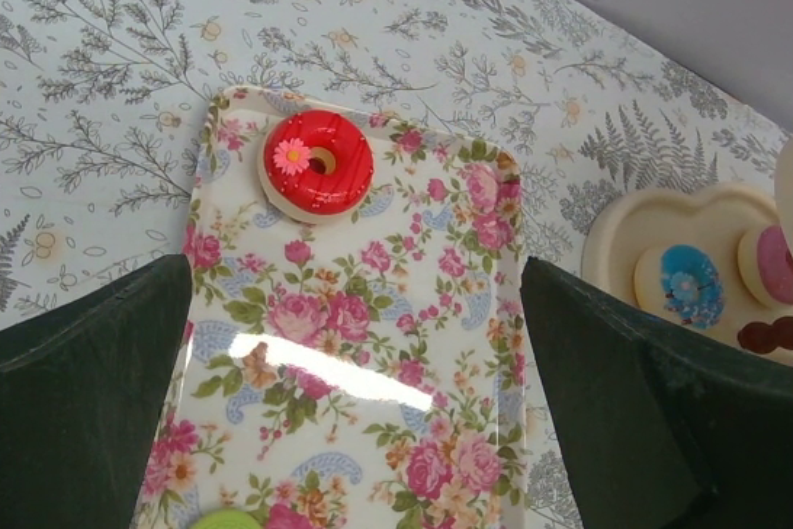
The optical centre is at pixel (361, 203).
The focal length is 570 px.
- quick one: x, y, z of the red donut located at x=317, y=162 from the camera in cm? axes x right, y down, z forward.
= (-2.6, -2.4, 33.0)
